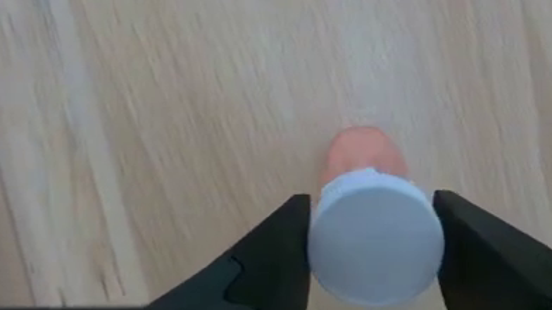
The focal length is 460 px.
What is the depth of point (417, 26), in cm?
15.3
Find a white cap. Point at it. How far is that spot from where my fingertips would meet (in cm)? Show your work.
Where the fingertips would meet: pixel (371, 213), depth ≈ 10.9 cm
White cap: pixel (375, 231), depth ≈ 8.5 cm
Ahead = object depth − fingertip depth = 8.5 − 10.9 = -2.4 cm
Right of the fingertips ≈ -0.2 cm
Down from the fingertips ≈ -0.1 cm
Straight-line distance = √(ahead² + right² + down²) = √((-2.4)² + (-0.2)² + (-0.1)²) = 2.4 cm
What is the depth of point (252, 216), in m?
0.15
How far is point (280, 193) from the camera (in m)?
0.15
